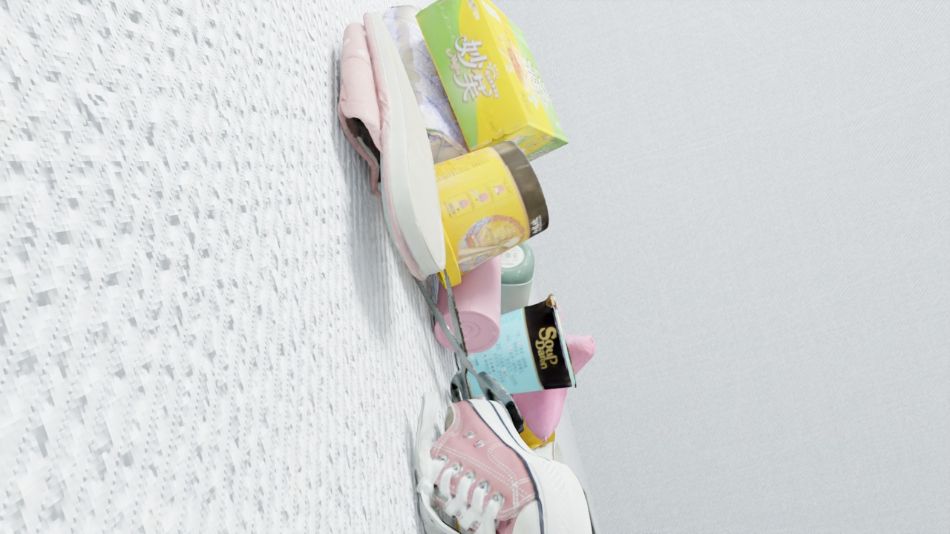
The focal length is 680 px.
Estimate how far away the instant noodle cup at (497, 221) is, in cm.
64.2
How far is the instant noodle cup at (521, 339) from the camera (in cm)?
76.5
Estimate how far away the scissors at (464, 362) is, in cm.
62.0
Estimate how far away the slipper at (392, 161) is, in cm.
54.9
